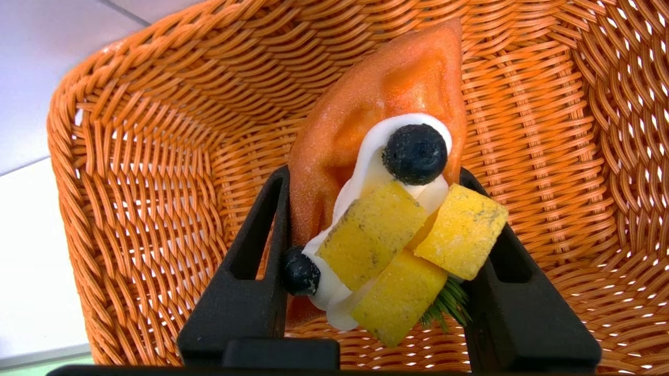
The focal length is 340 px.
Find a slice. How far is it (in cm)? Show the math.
Pixel: (456, 246)
Endpoints: (443, 268), (482, 195)
Span in the image = √((482 − 443)² + (268 − 195)²) = 83 px
Physical span ≈ 2.0 cm
Depth = focal length × physical span / span in the image = 340 × 2.0 / 83 = 8.2 cm
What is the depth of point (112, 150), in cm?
18.2
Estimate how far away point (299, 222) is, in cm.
11.2
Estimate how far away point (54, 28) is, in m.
0.155
